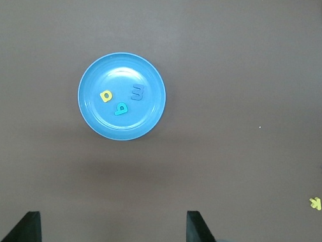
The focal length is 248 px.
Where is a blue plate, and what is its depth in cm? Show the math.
Location: (122, 96)
Opposite edges: (77, 96), (165, 96)
Span in pixels = 165 - 77 = 88 px
Real span: about 19.9 cm
Depth = focal length * real span / span in pixels = 248 * 19.9 / 88 = 56.1 cm
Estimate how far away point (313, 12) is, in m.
0.543
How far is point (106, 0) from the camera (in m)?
0.541
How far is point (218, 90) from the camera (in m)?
0.576
